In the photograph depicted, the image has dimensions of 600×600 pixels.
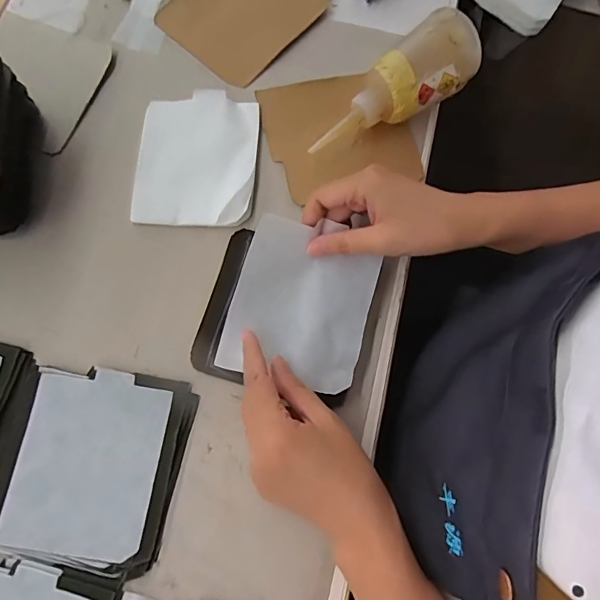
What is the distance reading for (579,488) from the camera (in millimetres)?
215

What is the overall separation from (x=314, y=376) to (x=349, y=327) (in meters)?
0.05

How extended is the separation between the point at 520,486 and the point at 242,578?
8.49 inches

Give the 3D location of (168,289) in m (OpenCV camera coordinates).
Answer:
(-0.114, -0.009, 0.396)

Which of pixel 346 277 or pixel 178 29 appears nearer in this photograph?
pixel 346 277

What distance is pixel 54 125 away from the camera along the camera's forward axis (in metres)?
0.43

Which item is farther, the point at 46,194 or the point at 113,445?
the point at 46,194

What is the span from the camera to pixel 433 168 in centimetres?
71.1

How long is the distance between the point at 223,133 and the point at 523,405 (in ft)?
1.10

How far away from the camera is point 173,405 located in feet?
1.22

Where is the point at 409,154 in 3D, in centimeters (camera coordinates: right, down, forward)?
(10.2, -13.5, 42.7)

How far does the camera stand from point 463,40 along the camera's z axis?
0.40m

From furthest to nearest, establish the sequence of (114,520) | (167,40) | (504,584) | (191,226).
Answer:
(167,40) → (191,226) → (114,520) → (504,584)

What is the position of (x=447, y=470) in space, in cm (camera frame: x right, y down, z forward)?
(9.0, 10.5, 28.3)

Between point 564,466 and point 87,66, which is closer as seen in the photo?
point 564,466

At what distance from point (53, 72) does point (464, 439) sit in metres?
0.48

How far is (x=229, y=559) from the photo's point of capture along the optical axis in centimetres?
34.0

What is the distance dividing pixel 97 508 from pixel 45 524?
3.8cm

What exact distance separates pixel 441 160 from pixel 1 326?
0.61 metres

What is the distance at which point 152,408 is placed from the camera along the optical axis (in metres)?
0.37

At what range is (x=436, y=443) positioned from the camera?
30.4cm

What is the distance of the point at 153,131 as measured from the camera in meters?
0.43

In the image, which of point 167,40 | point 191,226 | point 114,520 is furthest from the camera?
point 167,40
